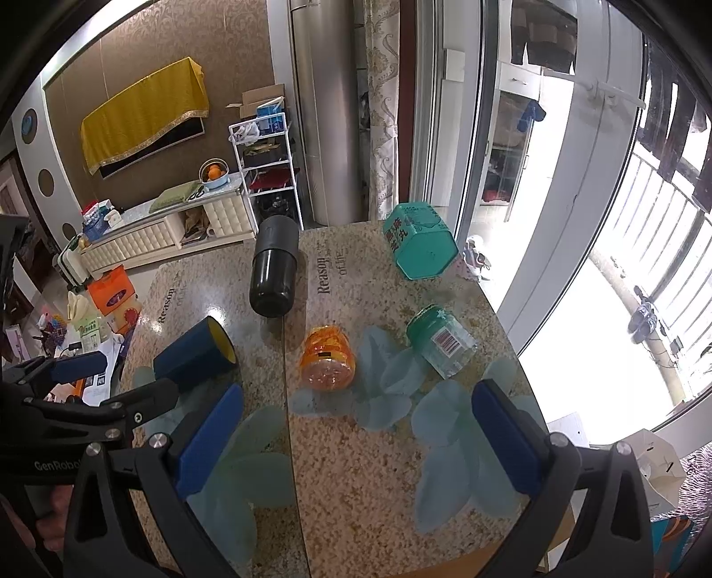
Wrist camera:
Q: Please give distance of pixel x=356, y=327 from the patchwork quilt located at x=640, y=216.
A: I don't see the patchwork quilt anywhere in the frame.
Q: Give a pixel on a low cream cabinet, and its distance along the optical axis in mm.
A: x=169, y=231, 1551 millimetres
Q: For this image, is pixel x=333, y=427 less than 400 millimetres away from the camera? (yes/no)
A: yes
